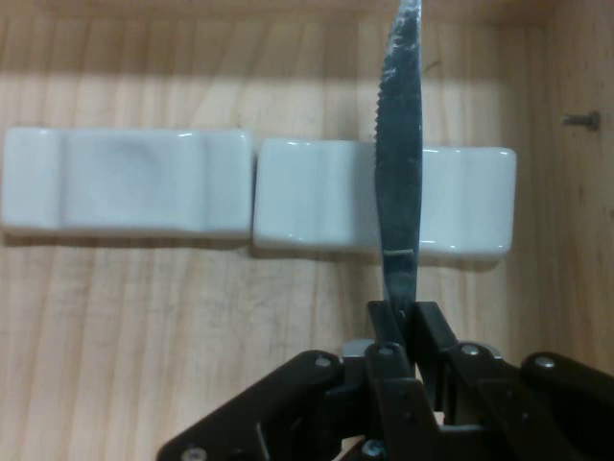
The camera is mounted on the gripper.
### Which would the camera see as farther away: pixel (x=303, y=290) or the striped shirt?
There isn't a striped shirt in this view.

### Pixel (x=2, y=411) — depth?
It's about 24.3cm away.

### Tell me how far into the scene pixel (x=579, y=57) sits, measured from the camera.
Looks like 23.9cm.

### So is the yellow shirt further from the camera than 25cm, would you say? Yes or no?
I can't answer that: there isn't a yellow shirt in the photo.

